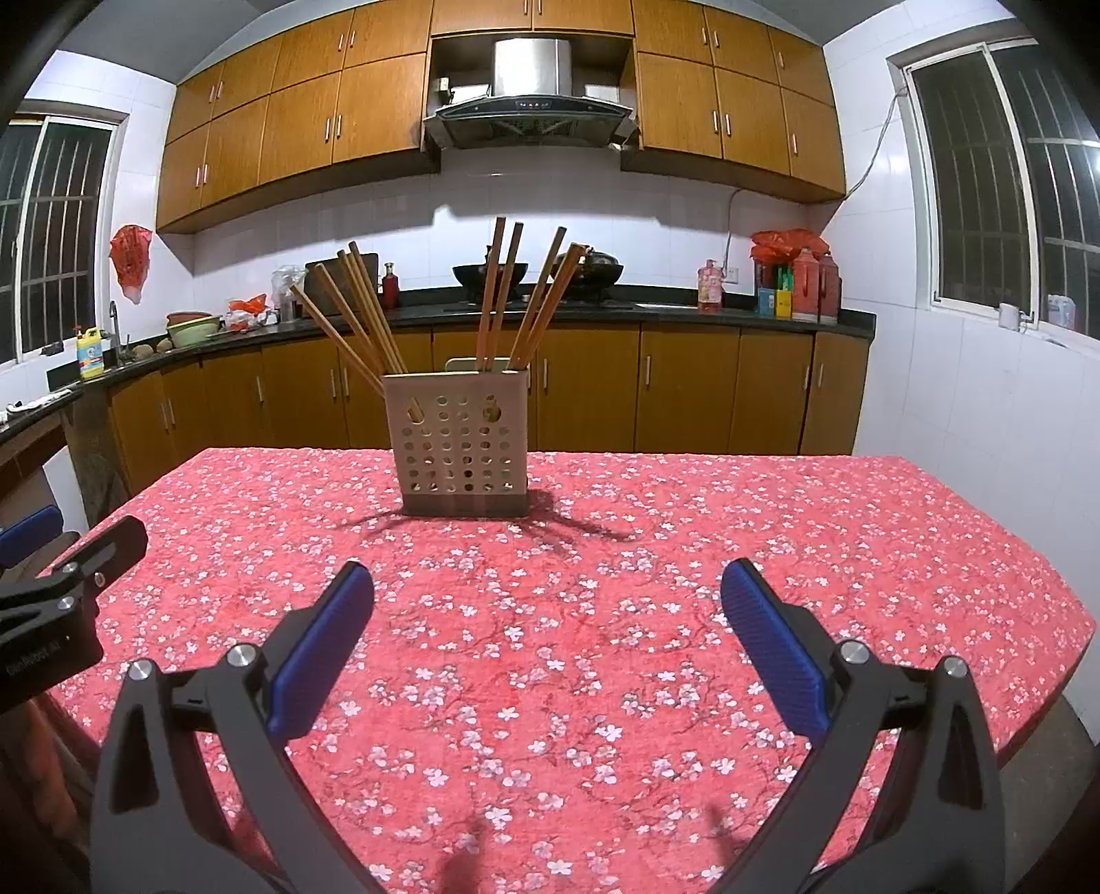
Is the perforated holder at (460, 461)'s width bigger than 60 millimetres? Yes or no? Yes.
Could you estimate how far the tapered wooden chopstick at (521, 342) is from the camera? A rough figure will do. 14 inches.
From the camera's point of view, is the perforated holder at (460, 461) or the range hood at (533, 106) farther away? The range hood.
